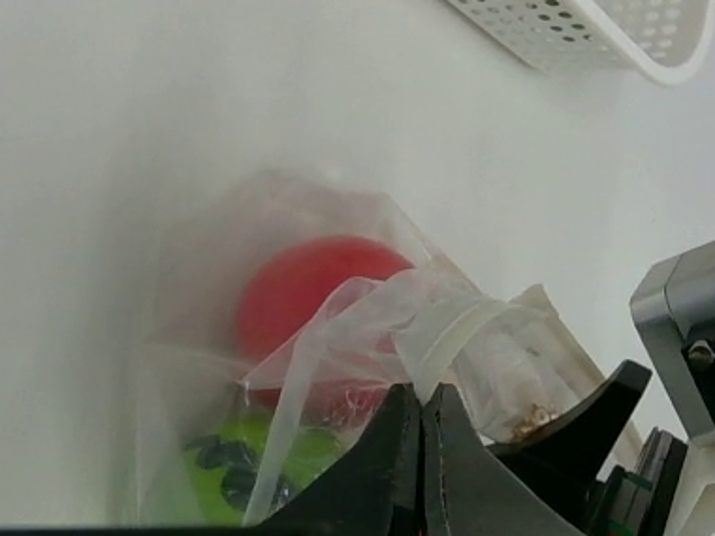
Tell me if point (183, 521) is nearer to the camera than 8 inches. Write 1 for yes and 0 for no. 0
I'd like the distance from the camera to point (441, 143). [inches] 15.5 inches
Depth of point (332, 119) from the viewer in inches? 13.6 inches
